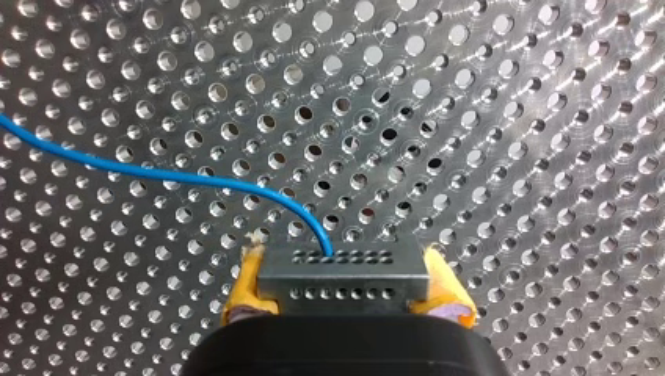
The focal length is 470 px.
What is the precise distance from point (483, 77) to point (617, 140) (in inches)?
2.84

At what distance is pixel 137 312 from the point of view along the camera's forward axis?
11.45 inches

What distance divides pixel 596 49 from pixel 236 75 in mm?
169

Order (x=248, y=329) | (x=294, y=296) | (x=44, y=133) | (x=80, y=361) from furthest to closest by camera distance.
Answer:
1. (x=80, y=361)
2. (x=44, y=133)
3. (x=294, y=296)
4. (x=248, y=329)

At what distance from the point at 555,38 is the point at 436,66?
54mm

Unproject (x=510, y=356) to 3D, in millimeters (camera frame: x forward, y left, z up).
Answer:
(278, -103, -91)

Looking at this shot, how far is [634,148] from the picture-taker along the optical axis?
0.23 m

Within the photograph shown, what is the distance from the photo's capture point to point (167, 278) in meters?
0.28

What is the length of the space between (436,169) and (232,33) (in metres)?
0.12

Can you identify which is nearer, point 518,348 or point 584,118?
point 584,118

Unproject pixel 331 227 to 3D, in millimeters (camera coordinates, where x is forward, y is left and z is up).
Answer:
(260, 2, -15)

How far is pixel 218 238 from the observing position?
268 mm

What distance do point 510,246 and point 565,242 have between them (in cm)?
2.8

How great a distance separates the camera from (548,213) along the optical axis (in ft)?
0.80

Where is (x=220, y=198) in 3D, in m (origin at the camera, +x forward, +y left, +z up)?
(0.259, 0.063, 0.002)

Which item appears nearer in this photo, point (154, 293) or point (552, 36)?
point (552, 36)

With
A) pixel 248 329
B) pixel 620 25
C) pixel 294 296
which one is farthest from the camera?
pixel 620 25

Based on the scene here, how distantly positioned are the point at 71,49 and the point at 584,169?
26.3 cm

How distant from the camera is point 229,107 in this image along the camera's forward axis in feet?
0.79

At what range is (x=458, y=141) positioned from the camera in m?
0.24

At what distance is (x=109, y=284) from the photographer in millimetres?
285

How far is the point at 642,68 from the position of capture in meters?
0.22
